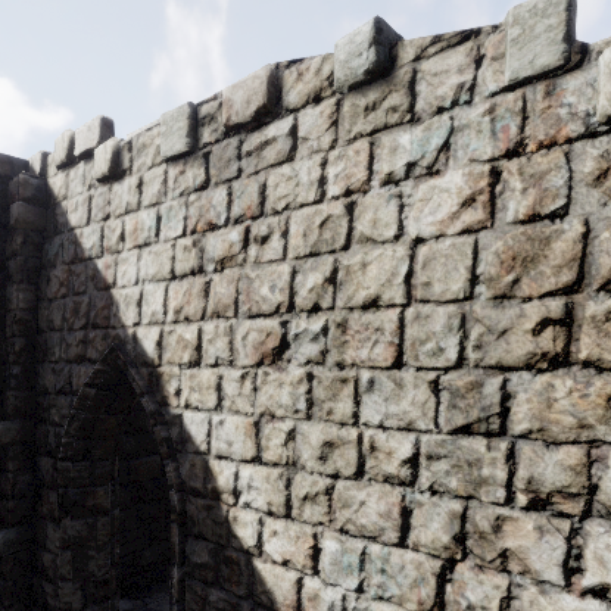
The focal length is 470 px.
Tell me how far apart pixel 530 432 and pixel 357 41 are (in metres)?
2.95

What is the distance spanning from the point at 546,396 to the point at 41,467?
606 cm

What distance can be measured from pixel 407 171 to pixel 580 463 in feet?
6.99

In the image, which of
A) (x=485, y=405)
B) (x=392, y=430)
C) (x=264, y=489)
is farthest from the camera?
(x=264, y=489)

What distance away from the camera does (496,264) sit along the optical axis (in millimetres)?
2969

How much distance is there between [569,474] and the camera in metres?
2.64

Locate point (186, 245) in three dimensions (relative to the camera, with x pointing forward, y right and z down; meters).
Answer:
(4.66, -1.18, -0.57)

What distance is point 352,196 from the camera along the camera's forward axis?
365cm

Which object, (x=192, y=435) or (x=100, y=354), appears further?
(x=100, y=354)

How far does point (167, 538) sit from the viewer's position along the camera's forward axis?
324 inches

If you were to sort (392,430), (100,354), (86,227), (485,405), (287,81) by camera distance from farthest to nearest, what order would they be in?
(86,227)
(100,354)
(287,81)
(392,430)
(485,405)

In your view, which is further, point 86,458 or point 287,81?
point 86,458

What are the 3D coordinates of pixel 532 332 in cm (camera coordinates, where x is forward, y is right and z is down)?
(282, 131, 17)

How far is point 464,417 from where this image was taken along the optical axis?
2.99 m

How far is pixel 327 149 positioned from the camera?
3848mm

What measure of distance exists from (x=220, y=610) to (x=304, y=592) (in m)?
1.08

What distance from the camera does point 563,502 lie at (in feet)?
8.66

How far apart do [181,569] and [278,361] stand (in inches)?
95.5

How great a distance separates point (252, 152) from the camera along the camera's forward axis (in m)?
4.29

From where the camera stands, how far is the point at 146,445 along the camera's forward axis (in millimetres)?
7973

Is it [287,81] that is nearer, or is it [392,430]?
[392,430]

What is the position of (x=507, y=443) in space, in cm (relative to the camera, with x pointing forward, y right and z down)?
(284, 121, 85)

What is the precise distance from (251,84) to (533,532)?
397cm
